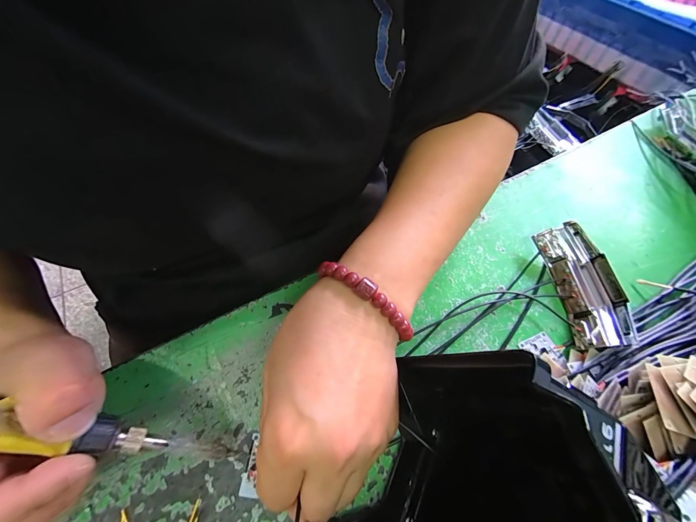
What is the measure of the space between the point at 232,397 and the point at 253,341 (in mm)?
39

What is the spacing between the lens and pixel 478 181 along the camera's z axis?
0.695 feet

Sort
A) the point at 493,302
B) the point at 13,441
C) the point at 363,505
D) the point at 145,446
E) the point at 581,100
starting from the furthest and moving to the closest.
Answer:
the point at 581,100, the point at 493,302, the point at 363,505, the point at 145,446, the point at 13,441

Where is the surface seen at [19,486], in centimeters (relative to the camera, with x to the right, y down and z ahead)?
(-13.0, 8.9, 11.7)

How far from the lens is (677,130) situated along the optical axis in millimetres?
334

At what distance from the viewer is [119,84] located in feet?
0.39

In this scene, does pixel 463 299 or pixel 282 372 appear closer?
pixel 282 372

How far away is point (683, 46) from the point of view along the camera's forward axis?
568 millimetres

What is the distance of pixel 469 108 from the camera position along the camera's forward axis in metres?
0.21

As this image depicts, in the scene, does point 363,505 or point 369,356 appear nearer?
point 369,356

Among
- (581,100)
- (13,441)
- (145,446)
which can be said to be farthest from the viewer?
(581,100)

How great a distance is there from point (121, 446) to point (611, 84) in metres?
0.99

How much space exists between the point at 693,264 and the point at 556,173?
135 mm

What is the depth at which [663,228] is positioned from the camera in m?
0.28

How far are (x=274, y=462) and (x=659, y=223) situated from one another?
1.258ft

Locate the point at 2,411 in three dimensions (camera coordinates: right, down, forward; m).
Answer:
(-0.145, 0.063, 0.125)

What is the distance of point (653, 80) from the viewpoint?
602 millimetres

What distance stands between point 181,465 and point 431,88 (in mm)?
286

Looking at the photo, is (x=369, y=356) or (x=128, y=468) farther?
(x=128, y=468)

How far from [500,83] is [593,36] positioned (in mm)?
788

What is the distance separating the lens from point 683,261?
25.5 cm

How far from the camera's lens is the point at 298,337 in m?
0.15

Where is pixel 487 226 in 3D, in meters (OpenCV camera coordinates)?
(0.130, -0.032, 0.276)
